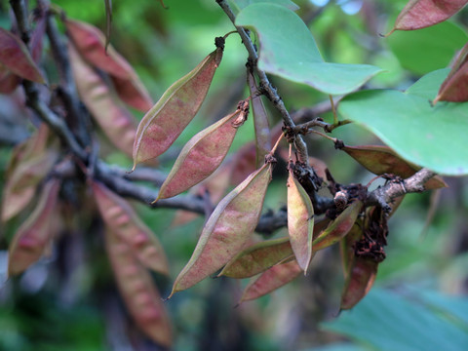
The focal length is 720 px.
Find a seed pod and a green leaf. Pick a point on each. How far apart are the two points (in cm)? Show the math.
Seed pod: at (226, 229), depth: about 32.7 cm
Green leaf: at (298, 52), depth: about 30.2 cm
Difference in the image plane: about 8.3 cm
Depth difference = 32.7 - 30.2 = 2.5 cm
Total distance = sqrt(difference in the image plane^2 + depth difference^2) = sqrt(8.3^2 + 2.5^2) = 8.7 cm
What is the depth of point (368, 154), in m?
0.350
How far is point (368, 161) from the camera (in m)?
0.351
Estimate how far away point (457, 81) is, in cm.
29.9
